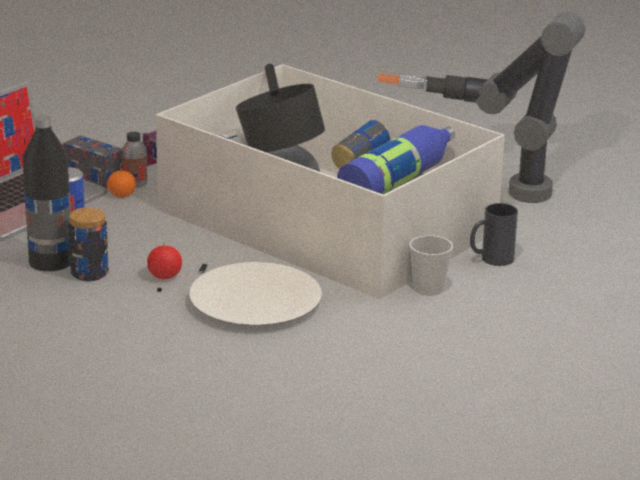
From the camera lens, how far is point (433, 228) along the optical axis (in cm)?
343.3

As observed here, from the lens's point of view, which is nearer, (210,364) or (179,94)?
(210,364)

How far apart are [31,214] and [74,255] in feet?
0.385

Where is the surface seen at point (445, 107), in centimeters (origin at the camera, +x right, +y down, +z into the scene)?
(30.7, -32.4, 425.4)

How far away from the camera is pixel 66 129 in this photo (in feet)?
13.409

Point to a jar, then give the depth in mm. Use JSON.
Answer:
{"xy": [88, 244], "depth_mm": 3362}

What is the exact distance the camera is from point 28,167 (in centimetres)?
334.8

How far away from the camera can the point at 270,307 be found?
3.314 m

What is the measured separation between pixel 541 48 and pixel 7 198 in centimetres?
117.7

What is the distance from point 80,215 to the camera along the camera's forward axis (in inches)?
132.70

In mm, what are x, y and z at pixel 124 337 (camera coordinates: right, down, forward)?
(-361, 180, 3208)

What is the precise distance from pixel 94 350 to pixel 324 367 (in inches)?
16.60

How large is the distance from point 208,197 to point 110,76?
931mm

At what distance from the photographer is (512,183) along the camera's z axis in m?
3.776

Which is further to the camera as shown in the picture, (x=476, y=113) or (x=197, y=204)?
(x=476, y=113)

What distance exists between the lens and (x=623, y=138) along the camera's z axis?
4.099 m

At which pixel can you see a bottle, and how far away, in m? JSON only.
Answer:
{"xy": [46, 198], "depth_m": 3.367}

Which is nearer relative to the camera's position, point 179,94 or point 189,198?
point 189,198

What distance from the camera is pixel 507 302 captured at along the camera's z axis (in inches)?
132.17
